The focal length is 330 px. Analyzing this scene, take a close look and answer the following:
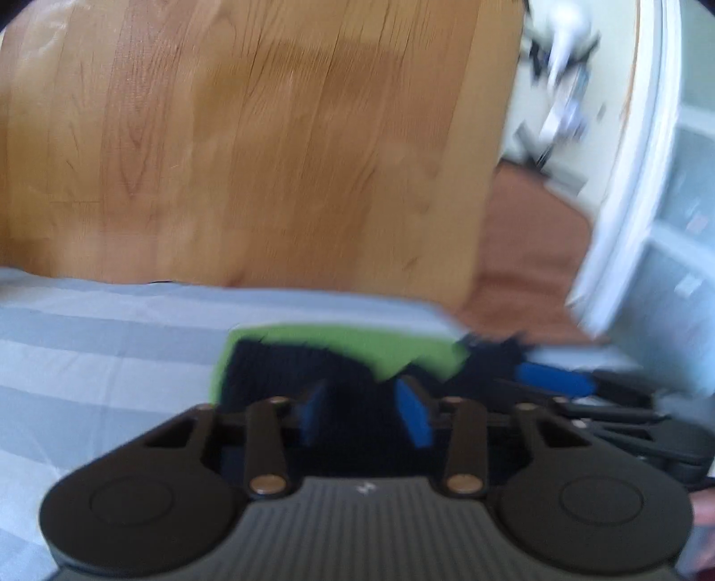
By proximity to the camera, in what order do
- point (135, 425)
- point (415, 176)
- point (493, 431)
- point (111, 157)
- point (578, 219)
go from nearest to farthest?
point (493, 431) → point (135, 425) → point (111, 157) → point (415, 176) → point (578, 219)

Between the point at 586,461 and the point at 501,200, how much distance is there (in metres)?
0.462

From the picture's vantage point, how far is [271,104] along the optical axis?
0.312 m

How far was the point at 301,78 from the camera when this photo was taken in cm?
30.7

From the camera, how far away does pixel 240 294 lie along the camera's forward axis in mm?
381

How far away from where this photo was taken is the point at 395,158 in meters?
0.384

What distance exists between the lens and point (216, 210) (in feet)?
1.144

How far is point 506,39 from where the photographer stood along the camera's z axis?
0.333 meters

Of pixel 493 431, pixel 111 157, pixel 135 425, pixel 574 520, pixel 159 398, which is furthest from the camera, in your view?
pixel 111 157

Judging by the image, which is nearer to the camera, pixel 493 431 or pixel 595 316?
pixel 493 431

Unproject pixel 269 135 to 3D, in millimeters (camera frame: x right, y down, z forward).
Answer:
(-107, -192, 329)

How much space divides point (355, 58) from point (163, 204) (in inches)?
11.09

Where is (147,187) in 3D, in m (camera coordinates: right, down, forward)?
(-0.251, -0.138, 0.307)

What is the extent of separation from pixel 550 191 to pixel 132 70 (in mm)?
626

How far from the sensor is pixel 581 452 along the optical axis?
2.45 inches

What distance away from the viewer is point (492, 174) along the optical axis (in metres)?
0.427

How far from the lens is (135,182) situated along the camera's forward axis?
29.9cm

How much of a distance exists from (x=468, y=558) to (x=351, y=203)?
0.393m

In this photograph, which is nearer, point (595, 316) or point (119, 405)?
point (119, 405)

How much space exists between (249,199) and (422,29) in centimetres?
31.1

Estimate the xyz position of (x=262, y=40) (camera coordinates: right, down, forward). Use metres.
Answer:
(-0.114, -0.296, 0.271)

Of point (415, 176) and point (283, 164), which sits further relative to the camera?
point (415, 176)

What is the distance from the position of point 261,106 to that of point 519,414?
1.227ft
